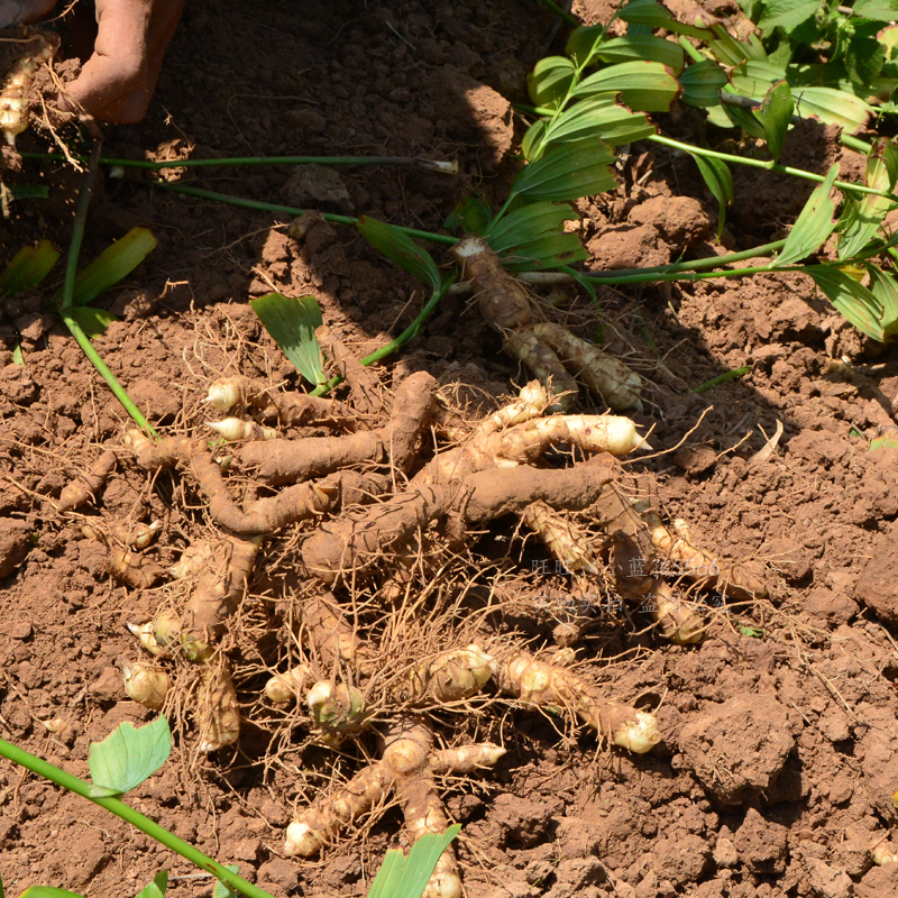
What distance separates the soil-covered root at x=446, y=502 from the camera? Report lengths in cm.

71.6 centimetres

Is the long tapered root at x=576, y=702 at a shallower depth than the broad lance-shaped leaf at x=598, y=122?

yes

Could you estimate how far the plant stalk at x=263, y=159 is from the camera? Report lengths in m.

0.841 metres

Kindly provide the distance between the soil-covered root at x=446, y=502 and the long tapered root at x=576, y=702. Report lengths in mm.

133 millimetres

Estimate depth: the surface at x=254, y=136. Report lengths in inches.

34.2 inches

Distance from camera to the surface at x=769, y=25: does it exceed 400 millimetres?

yes

